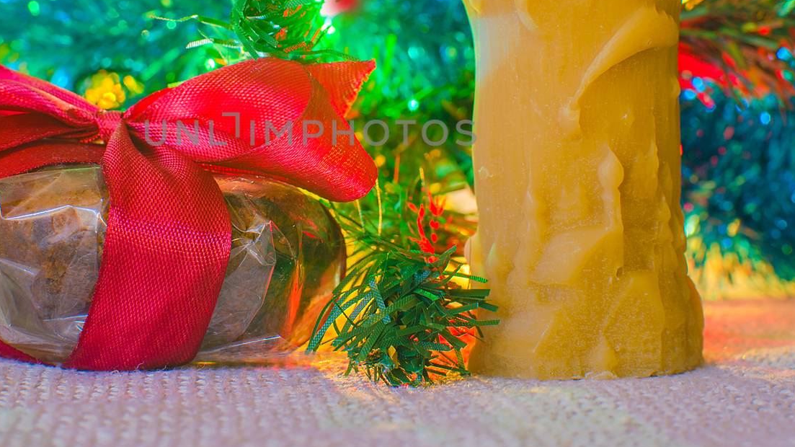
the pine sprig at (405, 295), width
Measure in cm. 3.9 centimeters.
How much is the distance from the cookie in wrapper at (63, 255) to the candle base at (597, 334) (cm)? 11.0 centimeters.
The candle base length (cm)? 4.8 centimeters.
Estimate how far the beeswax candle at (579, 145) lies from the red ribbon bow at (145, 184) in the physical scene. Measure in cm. 8.9 centimeters.
